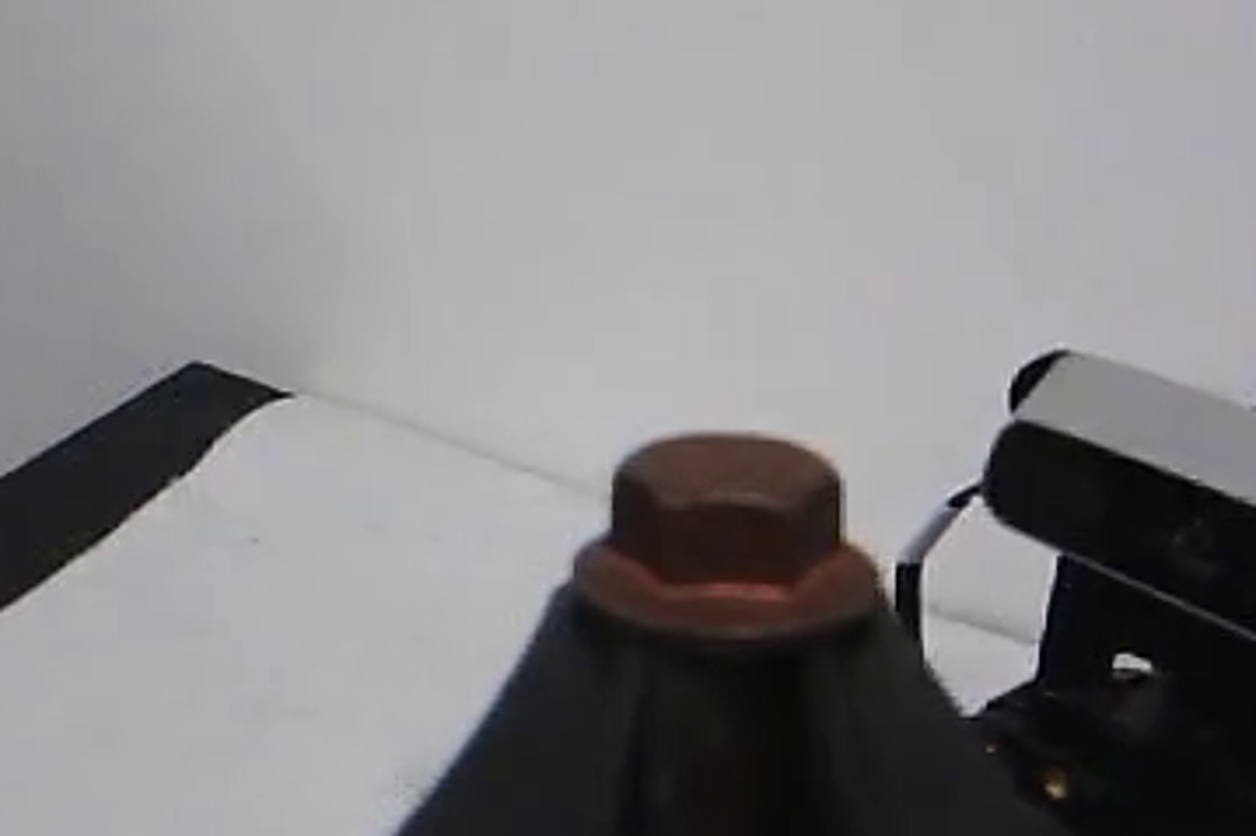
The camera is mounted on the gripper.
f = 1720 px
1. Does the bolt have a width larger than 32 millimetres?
No.
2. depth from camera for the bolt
107 millimetres.
